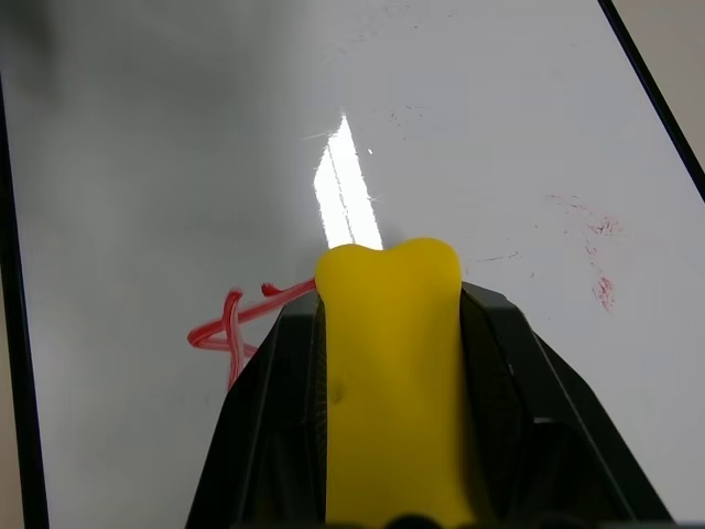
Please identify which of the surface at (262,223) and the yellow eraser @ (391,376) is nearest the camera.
The yellow eraser @ (391,376).
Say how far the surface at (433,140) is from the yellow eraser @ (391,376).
84 mm.
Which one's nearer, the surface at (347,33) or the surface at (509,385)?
The surface at (509,385).
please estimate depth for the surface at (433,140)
138 mm.
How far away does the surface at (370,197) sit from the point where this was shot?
132 mm.
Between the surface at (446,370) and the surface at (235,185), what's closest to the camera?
The surface at (446,370).
